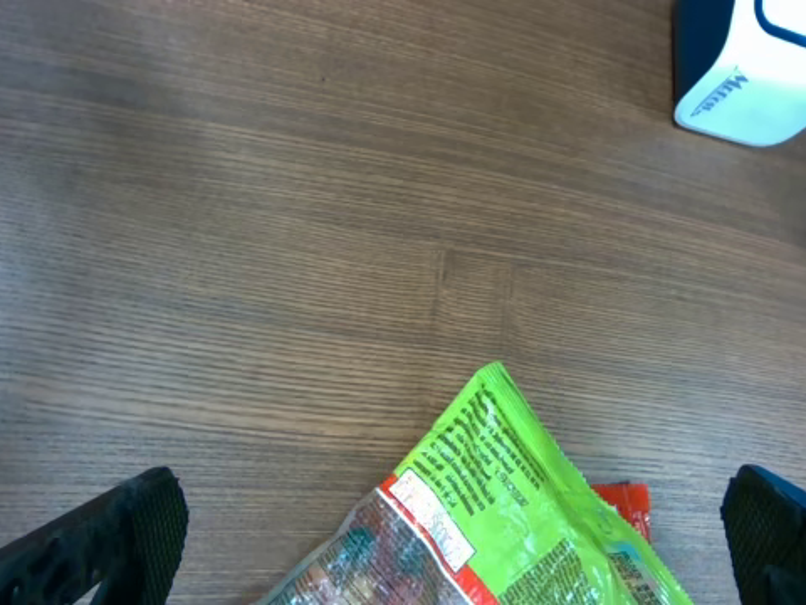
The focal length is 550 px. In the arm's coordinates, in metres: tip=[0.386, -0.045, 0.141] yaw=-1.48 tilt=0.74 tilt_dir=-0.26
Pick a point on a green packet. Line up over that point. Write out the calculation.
Green packet: at (484, 528)
Where the gripper would land: (350, 458)
Gap right in the image ≈ 0.054 m
Gap up in the image ≈ -0.028 m
Image right, in the arm's axes = (cos(yaw), sin(yaw)) = (cos(-1.48), sin(-1.48)) = (0.091, -0.996)
Image up, in the arm's axes = (-sin(yaw), cos(yaw)) = (0.996, 0.091)
Move = gap right · image right + gap up · image up = 0.054 · (0.091, -0.996) + (-0.028) · (0.996, 0.091) = (-0.023, -0.056) m
Goal = tip + move = (0.386, -0.045) + (-0.023, -0.056) = (0.363, -0.101) m
Distance to move = √((-0.023)² + (-0.056)²) = 0.061 m
Lined up to begin with (within 0.02 m)? 0.061 ≥ 0.02, so no
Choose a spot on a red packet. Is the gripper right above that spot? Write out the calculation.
Red packet: at (627, 496)
Where the gripper would land: (350, 458)
Gap right in the image ≈ 0.137 m
Gap up in the image ≈ -0.019 m
Image right, in the arm's axes = (cos(yaw), sin(yaw)) = (cos(-1.48), sin(-1.48)) = (0.091, -0.996)
Image up, in the arm's axes = (-sin(yaw), cos(yaw)) = (0.996, 0.091)
Move = gap right · image right + gap up · image up = 0.137 · (0.091, -0.996) + (-0.019) · (0.996, 0.091) = (-0.006, -0.138) m
Goal = tip + move = (0.386, -0.045) + (-0.006, -0.138) = (0.380, -0.183) m
Distance to move = √((-0.006)² + (-0.138)²) = 0.138 m
Lined up (within 0.02 m)? 0.138 ≥ 0.02, so no
